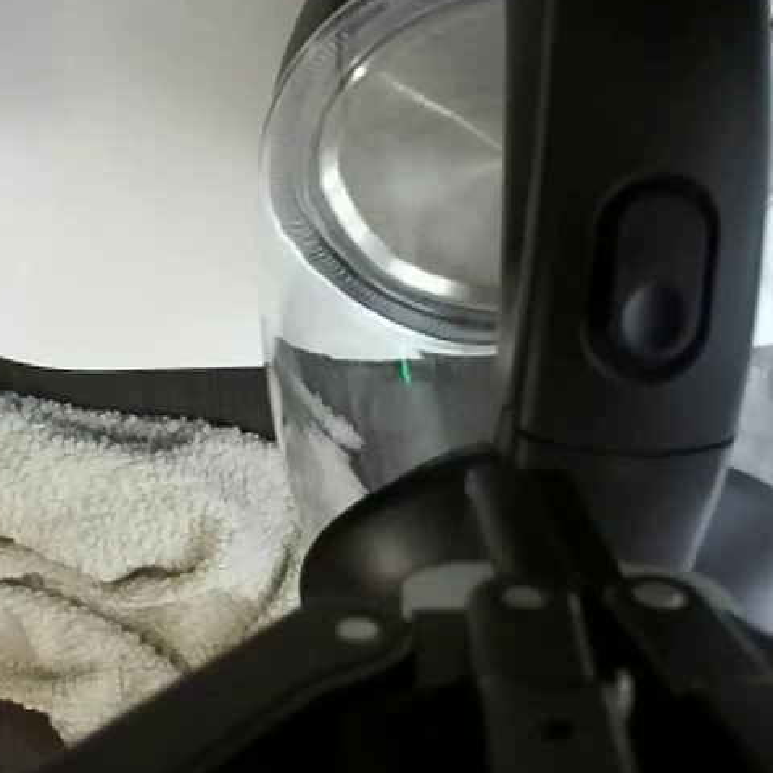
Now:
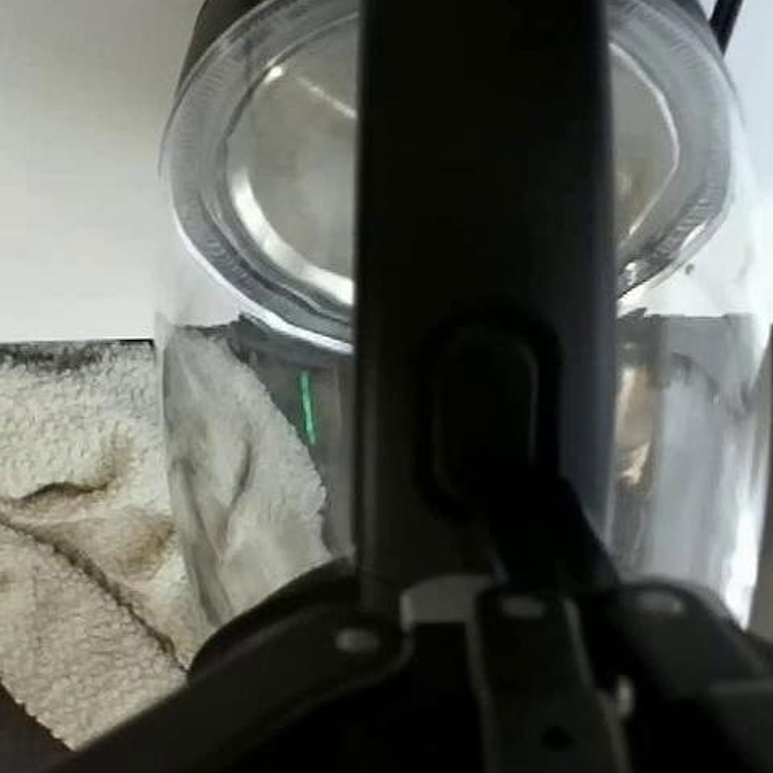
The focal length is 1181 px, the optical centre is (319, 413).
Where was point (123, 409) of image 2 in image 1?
[212, 490]
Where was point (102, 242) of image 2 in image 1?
[200, 262]
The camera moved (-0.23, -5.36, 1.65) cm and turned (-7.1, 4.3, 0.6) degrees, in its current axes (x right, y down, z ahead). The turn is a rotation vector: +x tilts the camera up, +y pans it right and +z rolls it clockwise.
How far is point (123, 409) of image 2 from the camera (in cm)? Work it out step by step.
In image 1: (212, 490)
Lens distortion: small
Without the rotation = (212, 490) rotated by (7.1, -4.3, -0.6) degrees = (122, 345)
Disparity in y = 345 - 409 = -64 px
Pixels from centre = 345 - 413 = -68 px
Depth = (focal length × move down - pixels from centre × move ahead) / disparity = (1181 × (-5.36) - (-68) × 1.65) / (-64) = (-6330.16 - (-112.2)) / (-64) = -6217.96 / (-64) = 97.2 cm
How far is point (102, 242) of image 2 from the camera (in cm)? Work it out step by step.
In image 1: (200, 262)
Lens distortion: small
Without the rotation = (200, 262) rotated by (7.1, -4.3, -0.6) degrees = (103, 109)
Disparity in y = 109 - 242 = -133 px
Pixels from centre = 109 - 413 = -304 px
Depth = (focal length × move down - pixels from centre × move ahead) / disparity = (1181 × (-5.36) - (-304) × 1.65) / (-133) = (-6330.16 - (-501.6)) / (-133) = -5828.56 / (-133) = 43.8 cm
